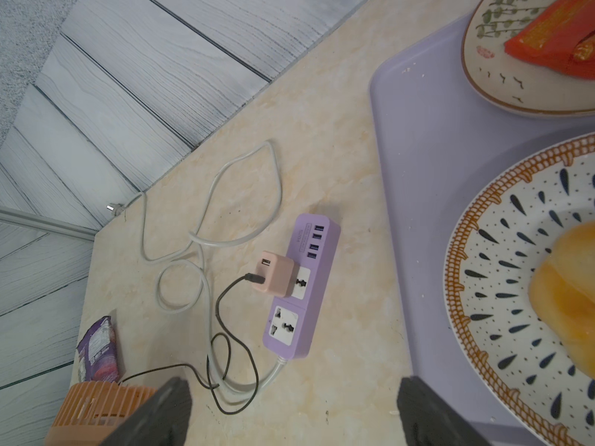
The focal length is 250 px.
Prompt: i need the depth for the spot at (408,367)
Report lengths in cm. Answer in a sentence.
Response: Its depth is about 23.2 cm.

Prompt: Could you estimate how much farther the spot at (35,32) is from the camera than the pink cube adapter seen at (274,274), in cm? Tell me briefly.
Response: 16.3 cm farther.

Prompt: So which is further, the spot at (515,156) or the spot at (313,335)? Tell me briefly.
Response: the spot at (313,335)

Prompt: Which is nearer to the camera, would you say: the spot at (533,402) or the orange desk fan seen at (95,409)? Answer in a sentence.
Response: The closer one is the spot at (533,402).

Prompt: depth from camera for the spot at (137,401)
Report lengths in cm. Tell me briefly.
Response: 32.1 cm from the camera.

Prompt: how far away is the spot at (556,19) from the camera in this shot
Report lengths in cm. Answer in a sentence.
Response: That's 23.5 cm.

